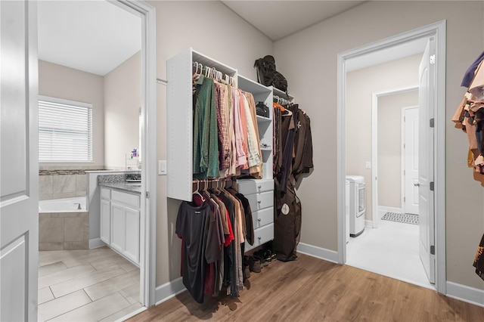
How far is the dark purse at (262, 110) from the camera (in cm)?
258.4
